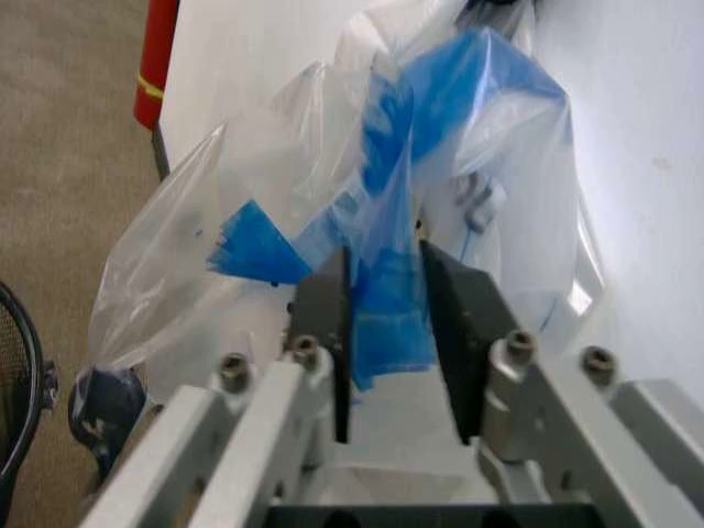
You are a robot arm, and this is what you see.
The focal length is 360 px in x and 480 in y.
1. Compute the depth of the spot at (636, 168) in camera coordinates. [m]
0.192
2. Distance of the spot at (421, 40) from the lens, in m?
0.287
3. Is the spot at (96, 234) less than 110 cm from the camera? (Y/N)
Y
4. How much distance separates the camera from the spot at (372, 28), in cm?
32.9
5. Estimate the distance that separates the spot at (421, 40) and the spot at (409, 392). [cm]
21.3
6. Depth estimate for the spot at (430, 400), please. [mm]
275
